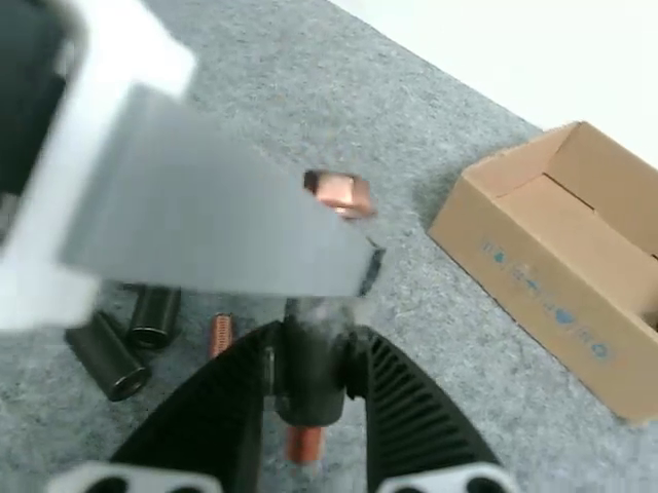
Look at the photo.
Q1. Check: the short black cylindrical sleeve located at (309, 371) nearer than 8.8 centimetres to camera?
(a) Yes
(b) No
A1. (b) No

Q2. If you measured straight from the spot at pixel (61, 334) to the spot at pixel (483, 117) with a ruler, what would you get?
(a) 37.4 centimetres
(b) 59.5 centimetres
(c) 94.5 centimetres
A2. (a) 37.4 centimetres

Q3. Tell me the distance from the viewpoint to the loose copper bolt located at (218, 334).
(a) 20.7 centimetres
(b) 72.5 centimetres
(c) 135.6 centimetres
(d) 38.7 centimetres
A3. (a) 20.7 centimetres

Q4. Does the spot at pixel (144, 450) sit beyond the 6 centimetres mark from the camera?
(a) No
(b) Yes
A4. (b) Yes

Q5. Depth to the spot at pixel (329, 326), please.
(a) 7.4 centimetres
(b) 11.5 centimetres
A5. (b) 11.5 centimetres

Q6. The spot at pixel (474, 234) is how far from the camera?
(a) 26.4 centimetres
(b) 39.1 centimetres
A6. (a) 26.4 centimetres

